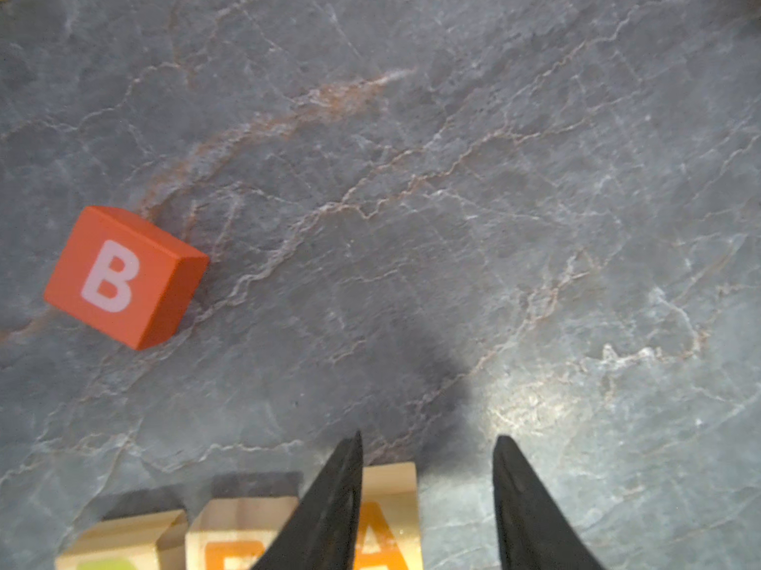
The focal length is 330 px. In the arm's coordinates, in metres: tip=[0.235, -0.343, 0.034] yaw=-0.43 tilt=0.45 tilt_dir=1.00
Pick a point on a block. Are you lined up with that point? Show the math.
Block: pixel (126, 275)
Going straight down, the gripper lands at: (412, 426)
Offset right in the picture: about -0.082 m
Offset up in the picture: about 0.048 m
Picture right, in the arm's axes = (cos(yaw), sin(yaw)) = (cos(-0.43), sin(-0.43)) = (0.909, -0.417)
Picture up, in the arm's axes = (-sin(yaw), cos(yaw)) = (0.417, 0.909)
Move = offset right * picture right + offset up * picture up = -0.082 * (0.909, -0.417) + 0.048 * (0.417, 0.909) = (-0.055, 0.078) m
New position = tip + move = (0.235, -0.343) + (-0.055, 0.078) = (0.180, -0.265) m
Length of the move = sqrt((-0.055)^2 + 0.078^2) = 0.095 m
Lined up (within 0.02 m)? 0.095 >= 0.02, so no
